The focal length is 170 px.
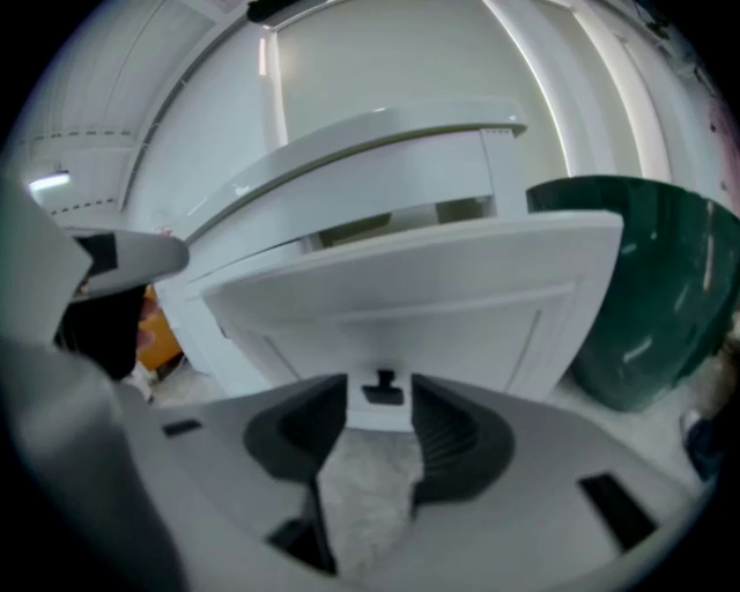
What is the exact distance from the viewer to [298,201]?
242mm

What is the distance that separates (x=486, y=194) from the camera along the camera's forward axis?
0.190m

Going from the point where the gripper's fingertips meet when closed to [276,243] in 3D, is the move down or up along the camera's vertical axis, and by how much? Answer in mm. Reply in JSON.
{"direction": "up", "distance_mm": 141}

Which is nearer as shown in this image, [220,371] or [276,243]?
[276,243]

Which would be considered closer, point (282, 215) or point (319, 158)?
point (319, 158)

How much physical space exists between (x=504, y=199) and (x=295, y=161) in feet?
0.969

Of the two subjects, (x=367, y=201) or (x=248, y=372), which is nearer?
(x=367, y=201)

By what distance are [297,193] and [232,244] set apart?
19.0 centimetres

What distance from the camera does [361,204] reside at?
0.752 ft

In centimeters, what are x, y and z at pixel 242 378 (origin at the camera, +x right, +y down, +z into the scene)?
(-46.8, 30.6, 50.2)

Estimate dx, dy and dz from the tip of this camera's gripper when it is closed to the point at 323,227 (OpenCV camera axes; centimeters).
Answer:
(-6.9, -15.4, 14.5)

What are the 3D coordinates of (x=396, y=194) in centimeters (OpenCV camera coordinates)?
(3.1, -13.3, 21.6)

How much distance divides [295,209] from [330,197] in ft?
0.207

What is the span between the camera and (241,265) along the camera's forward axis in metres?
0.308

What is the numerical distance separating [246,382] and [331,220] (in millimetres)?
631

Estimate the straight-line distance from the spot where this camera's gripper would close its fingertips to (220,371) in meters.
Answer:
0.791

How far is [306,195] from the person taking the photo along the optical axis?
0.776 feet

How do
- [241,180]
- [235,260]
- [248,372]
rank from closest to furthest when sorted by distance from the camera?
[241,180]
[235,260]
[248,372]

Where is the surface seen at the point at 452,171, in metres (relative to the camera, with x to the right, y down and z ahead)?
(0.104, -0.159, 0.189)

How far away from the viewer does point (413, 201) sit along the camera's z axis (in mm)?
215

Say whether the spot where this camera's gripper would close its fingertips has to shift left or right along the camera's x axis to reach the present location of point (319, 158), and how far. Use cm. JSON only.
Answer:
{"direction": "left", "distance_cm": 6.7}

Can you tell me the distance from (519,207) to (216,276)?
0.603 meters

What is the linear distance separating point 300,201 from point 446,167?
21.7cm

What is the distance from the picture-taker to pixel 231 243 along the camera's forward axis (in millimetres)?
296

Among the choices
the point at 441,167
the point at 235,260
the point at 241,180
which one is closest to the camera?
the point at 441,167

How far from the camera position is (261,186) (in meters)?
0.227

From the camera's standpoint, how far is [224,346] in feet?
1.486
